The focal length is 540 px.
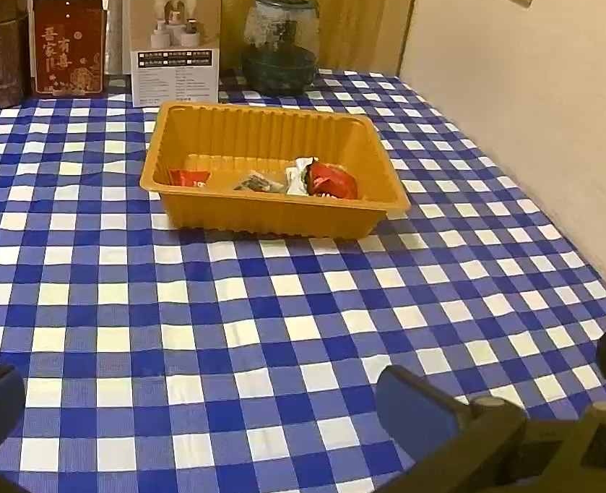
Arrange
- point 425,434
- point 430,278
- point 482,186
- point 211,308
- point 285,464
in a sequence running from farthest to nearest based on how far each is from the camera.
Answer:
point 482,186 → point 430,278 → point 211,308 → point 285,464 → point 425,434

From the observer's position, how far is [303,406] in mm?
405

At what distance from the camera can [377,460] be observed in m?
0.38

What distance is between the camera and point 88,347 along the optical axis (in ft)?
1.34

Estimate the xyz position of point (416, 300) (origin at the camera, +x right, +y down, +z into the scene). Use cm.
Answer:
(11.4, 5.3, 52.7)

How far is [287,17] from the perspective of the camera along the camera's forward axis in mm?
771

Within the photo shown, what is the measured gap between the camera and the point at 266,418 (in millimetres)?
390

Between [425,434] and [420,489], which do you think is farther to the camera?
[425,434]

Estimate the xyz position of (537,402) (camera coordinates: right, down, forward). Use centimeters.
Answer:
(21.8, 13.8, 44.3)

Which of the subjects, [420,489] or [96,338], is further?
[96,338]

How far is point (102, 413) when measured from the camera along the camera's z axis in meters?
0.36

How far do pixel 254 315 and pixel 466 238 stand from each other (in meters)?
0.29

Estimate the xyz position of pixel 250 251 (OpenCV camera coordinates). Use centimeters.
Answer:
(-5.3, 0.5, 54.4)

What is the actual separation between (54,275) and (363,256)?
0.31 m

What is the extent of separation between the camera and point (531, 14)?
26.50 inches

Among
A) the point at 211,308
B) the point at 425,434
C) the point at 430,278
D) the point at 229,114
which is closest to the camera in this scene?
the point at 425,434

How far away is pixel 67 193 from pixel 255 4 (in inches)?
17.21

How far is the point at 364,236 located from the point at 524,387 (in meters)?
0.24

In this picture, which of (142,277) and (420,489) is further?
(142,277)

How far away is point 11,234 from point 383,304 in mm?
380

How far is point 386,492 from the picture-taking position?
7.0cm

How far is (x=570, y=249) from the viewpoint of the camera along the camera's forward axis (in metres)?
0.65

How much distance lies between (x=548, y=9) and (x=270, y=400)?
62.1cm
